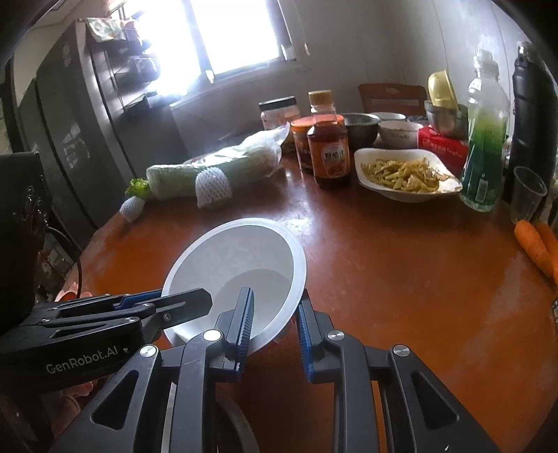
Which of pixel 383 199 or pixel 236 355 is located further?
pixel 383 199

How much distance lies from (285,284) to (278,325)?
6.5 centimetres

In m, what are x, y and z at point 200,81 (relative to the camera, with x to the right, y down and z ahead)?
(-0.491, -1.023, 1.058)

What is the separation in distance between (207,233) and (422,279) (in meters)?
0.204

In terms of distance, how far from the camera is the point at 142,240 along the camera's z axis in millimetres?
349

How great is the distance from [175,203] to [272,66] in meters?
1.130

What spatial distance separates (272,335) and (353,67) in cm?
145.2

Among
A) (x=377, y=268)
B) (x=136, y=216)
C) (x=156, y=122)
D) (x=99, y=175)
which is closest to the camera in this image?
(x=377, y=268)

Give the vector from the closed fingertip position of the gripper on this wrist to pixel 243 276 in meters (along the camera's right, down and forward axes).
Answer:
(-0.029, -0.004, 0.054)

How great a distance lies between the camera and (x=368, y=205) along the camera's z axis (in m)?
0.277

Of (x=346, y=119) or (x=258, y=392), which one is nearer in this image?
(x=258, y=392)

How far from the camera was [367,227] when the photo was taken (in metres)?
0.246

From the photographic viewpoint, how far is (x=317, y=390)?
0.128 m

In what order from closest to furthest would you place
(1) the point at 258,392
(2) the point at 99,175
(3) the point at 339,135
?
(1) the point at 258,392 < (3) the point at 339,135 < (2) the point at 99,175

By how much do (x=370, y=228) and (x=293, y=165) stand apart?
24.7 cm

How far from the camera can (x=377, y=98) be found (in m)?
0.882

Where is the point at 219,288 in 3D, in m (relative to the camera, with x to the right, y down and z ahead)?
(-0.048, 0.043, 0.177)

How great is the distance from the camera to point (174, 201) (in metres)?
0.444

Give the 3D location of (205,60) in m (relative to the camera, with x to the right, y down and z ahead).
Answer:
(-0.466, -1.179, 1.003)

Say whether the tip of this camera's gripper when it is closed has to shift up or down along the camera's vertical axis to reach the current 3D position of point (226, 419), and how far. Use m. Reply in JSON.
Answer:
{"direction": "down", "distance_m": 0.069}

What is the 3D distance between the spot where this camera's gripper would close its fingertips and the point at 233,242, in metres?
0.065

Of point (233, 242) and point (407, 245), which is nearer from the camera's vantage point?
point (233, 242)

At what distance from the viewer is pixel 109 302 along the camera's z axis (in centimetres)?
11.9

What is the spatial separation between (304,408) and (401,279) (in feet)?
0.475

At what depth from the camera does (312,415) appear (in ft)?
0.371

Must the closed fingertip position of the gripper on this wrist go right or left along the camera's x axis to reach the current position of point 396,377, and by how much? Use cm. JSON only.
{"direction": "right", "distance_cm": 4.0}

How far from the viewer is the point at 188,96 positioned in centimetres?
110.8
